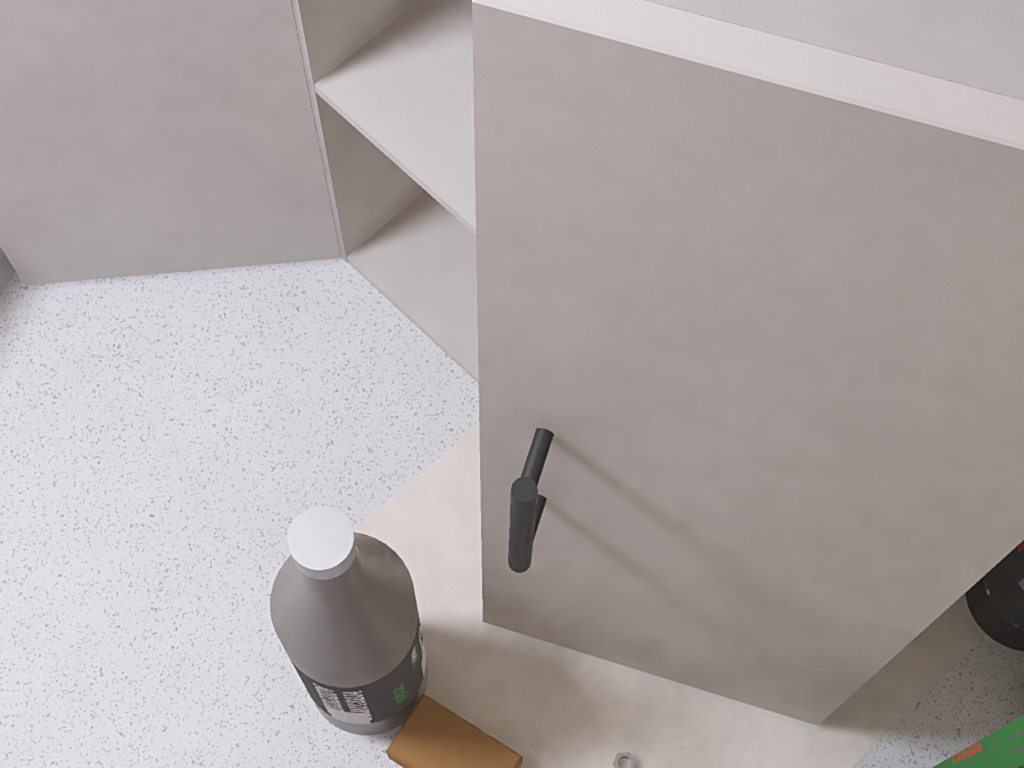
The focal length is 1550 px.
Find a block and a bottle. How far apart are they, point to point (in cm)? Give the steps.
Block: at (446, 741), depth ≈ 93.8 cm
Bottle: at (349, 623), depth ≈ 77.0 cm
Difference across the image ≈ 10.6 cm
Depth difference = 93.8 − 77.0 = 16.8 cm
Distance = √(difference across the image² + depth difference²) = √(10.6² + 16.8²) = 19.9 cm
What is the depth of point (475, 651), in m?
0.990
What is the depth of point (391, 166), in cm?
103.9
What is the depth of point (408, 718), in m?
0.944
